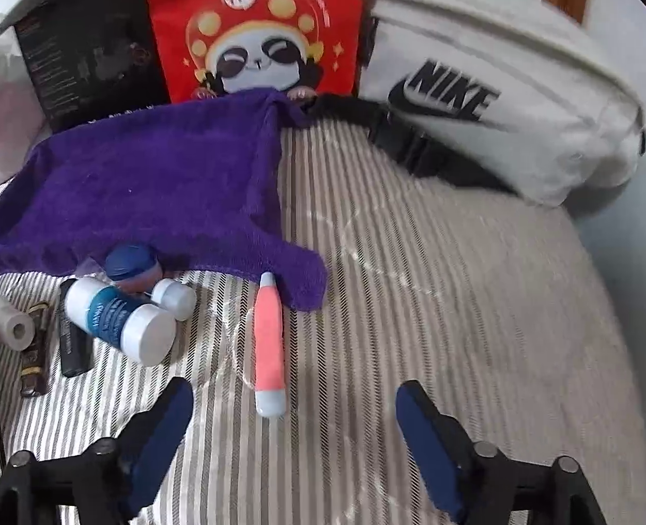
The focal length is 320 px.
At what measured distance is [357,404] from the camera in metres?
0.164

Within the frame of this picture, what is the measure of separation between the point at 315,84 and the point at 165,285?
0.290 m

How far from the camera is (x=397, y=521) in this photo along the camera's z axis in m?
0.123

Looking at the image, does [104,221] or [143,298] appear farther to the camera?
[104,221]

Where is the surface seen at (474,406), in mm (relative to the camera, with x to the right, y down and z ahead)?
(94, 84, 163)

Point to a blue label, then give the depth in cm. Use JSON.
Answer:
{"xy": [119, 318], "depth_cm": 15.0}

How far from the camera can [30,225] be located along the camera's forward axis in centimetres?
23.6

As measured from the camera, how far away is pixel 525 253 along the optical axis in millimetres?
245

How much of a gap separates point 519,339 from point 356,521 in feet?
0.533

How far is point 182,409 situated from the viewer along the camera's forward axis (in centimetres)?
8.7

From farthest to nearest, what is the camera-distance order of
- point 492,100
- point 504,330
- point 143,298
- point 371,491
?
point 492,100 → point 504,330 → point 143,298 → point 371,491

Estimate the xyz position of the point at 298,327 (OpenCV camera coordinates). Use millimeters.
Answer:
(-15, 40, 191)

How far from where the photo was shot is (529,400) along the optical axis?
16.6 centimetres

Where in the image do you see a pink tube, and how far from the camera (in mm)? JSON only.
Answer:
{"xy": [268, 338], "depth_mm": 171}

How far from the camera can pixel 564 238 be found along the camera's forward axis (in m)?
0.266

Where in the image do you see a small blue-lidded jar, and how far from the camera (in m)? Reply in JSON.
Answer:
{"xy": [130, 263], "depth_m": 0.176}

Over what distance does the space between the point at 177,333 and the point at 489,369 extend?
205 mm

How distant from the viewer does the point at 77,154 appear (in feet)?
0.995

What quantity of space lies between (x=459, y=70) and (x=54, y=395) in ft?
1.434

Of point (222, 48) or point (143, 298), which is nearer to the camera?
point (143, 298)
